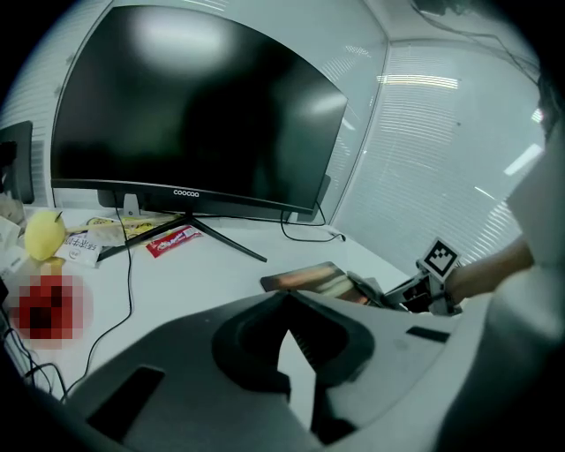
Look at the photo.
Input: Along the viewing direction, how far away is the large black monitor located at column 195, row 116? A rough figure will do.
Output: That's 15 centimetres.
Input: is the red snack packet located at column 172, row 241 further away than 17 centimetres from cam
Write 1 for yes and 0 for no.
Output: 1
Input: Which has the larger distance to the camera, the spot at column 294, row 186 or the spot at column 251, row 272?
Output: The spot at column 294, row 186, by depth.
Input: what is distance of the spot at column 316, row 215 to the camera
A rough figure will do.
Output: 71 centimetres from the camera.
